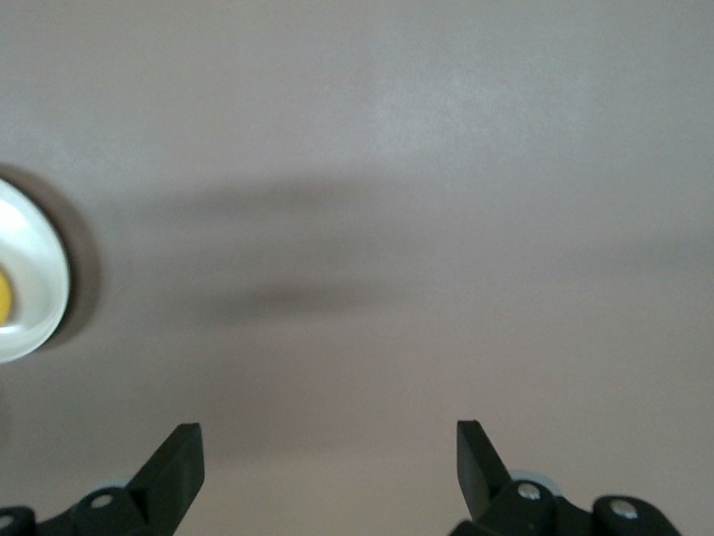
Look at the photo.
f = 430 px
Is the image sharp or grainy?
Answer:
The image looks a bit soft and grainy.
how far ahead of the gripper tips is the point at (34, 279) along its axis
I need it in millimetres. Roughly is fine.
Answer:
275 mm from the fingertips.
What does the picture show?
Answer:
A plain greyish surface with a round white dish holding something yellow, partly cut off at the left edge, and two black gripper fingers at the bottom.
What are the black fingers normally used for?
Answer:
They are normally used for grasping and holding objects.
